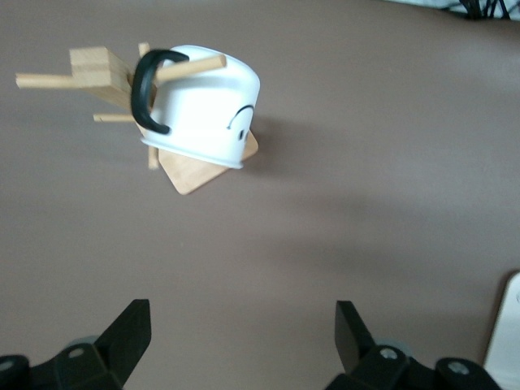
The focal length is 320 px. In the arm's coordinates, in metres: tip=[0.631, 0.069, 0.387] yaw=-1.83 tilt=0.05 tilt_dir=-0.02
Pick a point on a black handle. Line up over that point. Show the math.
Black handle: pixel (147, 65)
Where the gripper would land: (259, 224)
Offset right in the image ≈ -0.069 m
Offset up in the image ≈ 0.155 m
Image right, in the arm's axes = (cos(yaw), sin(yaw)) = (cos(-1.83), sin(-1.83)) = (-0.256, -0.967)
Image up, in the arm's axes = (-sin(yaw), cos(yaw)) = (0.967, -0.256)
Move = offset right * image right + offset up * image up = -0.069 * (-0.256, -0.967) + 0.155 * (0.967, -0.256) = (0.168, 0.027) m
Target = tip + move = (0.631, 0.069) + (0.168, 0.027) = (0.799, 0.096) m
Length of the move = sqrt(0.168^2 + 0.027^2) = 0.170 m
Lined up to begin with (within 0.02 m)? 0.170 >= 0.02, so no
